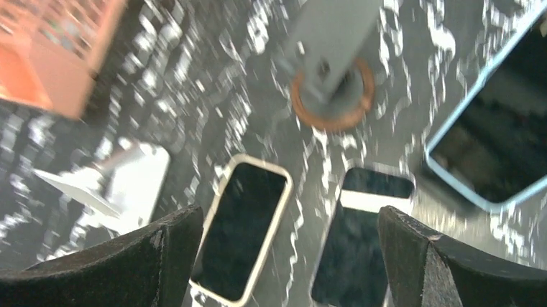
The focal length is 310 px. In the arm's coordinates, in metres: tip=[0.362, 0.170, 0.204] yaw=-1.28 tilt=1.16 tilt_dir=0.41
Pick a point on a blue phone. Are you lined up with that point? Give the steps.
Blue phone: pixel (525, 129)
Where the gripper would land, going straight down: (343, 238)
Gap right in the image ≈ 0.133 m
Gap up in the image ≈ 0.055 m
Image right, in the arm's axes = (cos(yaw), sin(yaw)) = (cos(-1.28), sin(-1.28)) = (0.287, -0.958)
Image up, in the arm's axes = (-sin(yaw), cos(yaw)) = (0.958, 0.287)
Move = gap right * image right + gap up * image up = 0.133 * (0.287, -0.958) + 0.055 * (0.958, 0.287) = (0.091, -0.112) m
Goal = tip + move = (0.362, 0.170) + (0.091, -0.112) = (0.453, 0.058) m
Length of the move = sqrt(0.091^2 + (-0.112)^2) = 0.144 m
Lined up (within 0.02 m)? 0.144 >= 0.02, so no
